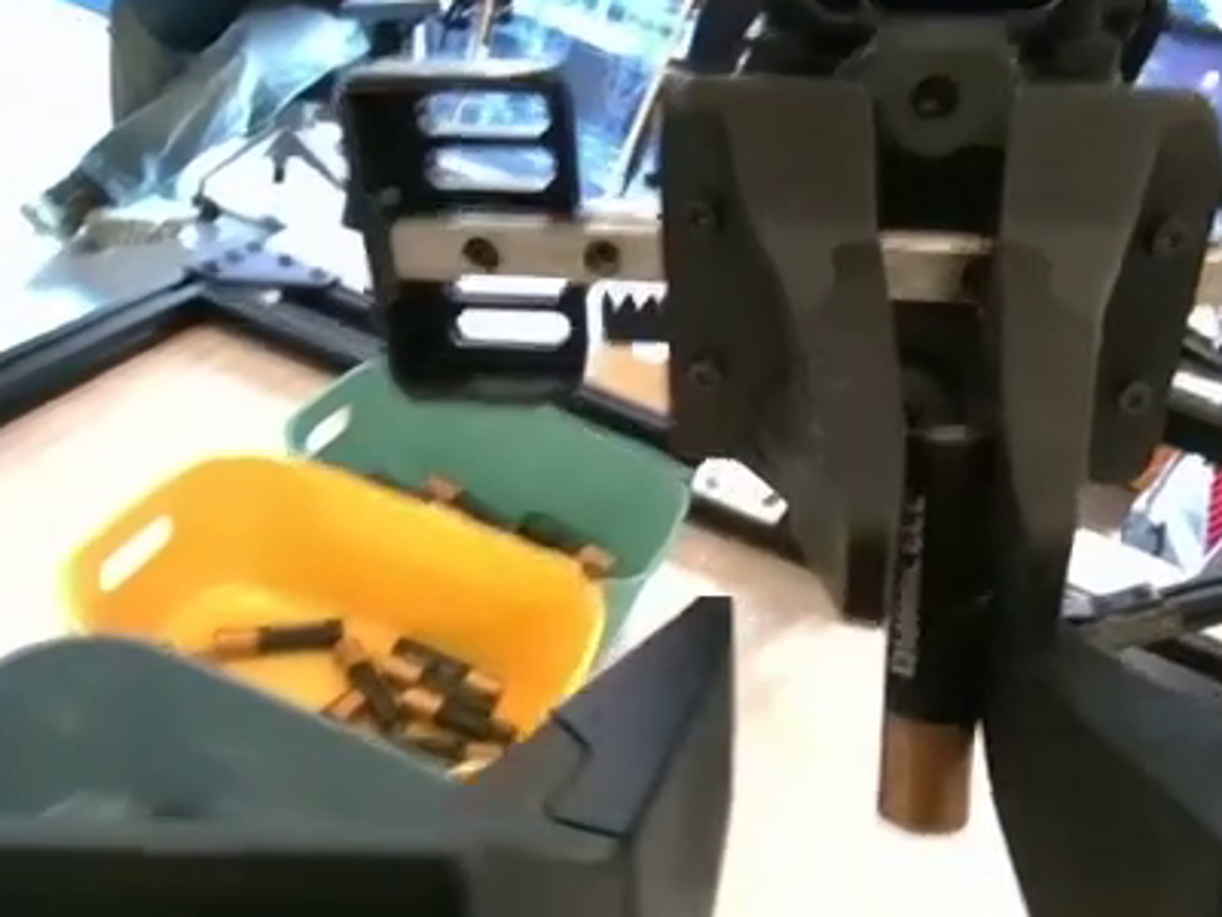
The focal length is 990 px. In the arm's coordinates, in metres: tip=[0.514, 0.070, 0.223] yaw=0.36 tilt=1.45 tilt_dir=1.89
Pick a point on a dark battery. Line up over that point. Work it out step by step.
Dark battery: at (930, 631)
Where the gripper would land: (830, 644)
Gap right in the image ~ 0.005 m
Gap up in the image ~ -0.008 m
Image right, in the arm's axes = (cos(yaw), sin(yaw)) = (cos(0.36), sin(0.36)) = (0.936, 0.352)
Image up, in the arm's axes = (-sin(yaw), cos(yaw)) = (-0.352, 0.936)
Move = gap right * image right + gap up * image up = 0.005 * (0.936, 0.352) + (-0.008) * (-0.352, 0.936) = (0.007, -0.006) m
Goal = tip + move = (0.514, 0.070) + (0.007, -0.006) = (0.521, 0.064) m
Length of the move = sqrt(0.007**2 + (-0.006)**2) = 0.009 m
Lined up before moving (within 0.02 m)? 0.009 < 0.02, so yes
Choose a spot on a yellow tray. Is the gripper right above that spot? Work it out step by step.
Yellow tray: at (337, 600)
Where the gripper would land: (830, 644)
Gap right in the image ~ -0.106 m
Gap up in the image ~ 0.225 m
Image right, in the arm's axes = (cos(yaw), sin(yaw)) = (cos(0.36), sin(0.36)) = (0.936, 0.352)
Image up, in the arm's axes = (-sin(yaw), cos(yaw)) = (-0.352, 0.936)
Move = gap right * image right + gap up * image up = -0.106 * (0.936, 0.352) + 0.225 * (-0.352, 0.936) = (-0.178, 0.173) m
Goal = tip + move = (0.514, 0.070) + (-0.178, 0.173) = (0.336, 0.243) m
Length of the move = sqrt((-0.178)**2 + 0.173**2) = 0.248 m
Lined up (within 0.02 m)? 0.248 >= 0.02, so no
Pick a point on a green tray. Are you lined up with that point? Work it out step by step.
Green tray: at (563, 493)
Where the gripper would land: (830, 644)
Gap right in the image ~ -0.036 m
Gap up in the image ~ 0.315 m
Image right, in the arm's axes = (cos(yaw), sin(yaw)) = (cos(0.36), sin(0.36)) = (0.936, 0.352)
Image up, in the arm's axes = (-sin(yaw), cos(yaw)) = (-0.352, 0.936)
Move = gap right * image right + gap up * image up = -0.036 * (0.936, 0.352) + 0.315 * (-0.352, 0.936) = (-0.145, 0.282) m
Goal = tip + move = (0.514, 0.070) + (-0.145, 0.282) = (0.369, 0.352) m
Length of the move = sqrt((-0.145)**2 + 0.282**2) = 0.317 m
Lined up (within 0.02 m)? 0.317 >= 0.02, so no
